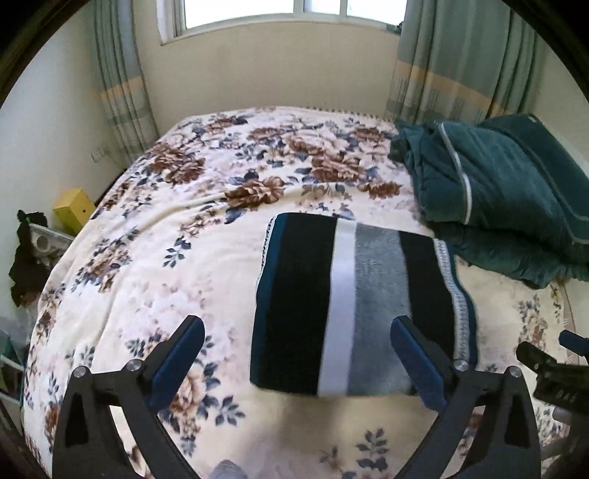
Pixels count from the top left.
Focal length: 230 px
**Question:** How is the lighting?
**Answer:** The room is lit by soft daylight from a bright window at the back.

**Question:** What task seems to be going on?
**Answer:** A robot seems to be folding or handling a striped cloth on a bed.

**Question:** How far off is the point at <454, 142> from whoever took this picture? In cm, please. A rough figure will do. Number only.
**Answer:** 42

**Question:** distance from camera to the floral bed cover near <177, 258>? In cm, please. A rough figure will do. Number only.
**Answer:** 42

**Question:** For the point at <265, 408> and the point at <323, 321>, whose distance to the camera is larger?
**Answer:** point at <265, 408>

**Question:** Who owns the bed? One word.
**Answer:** Unknown

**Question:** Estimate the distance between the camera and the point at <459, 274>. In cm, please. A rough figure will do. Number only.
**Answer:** 41

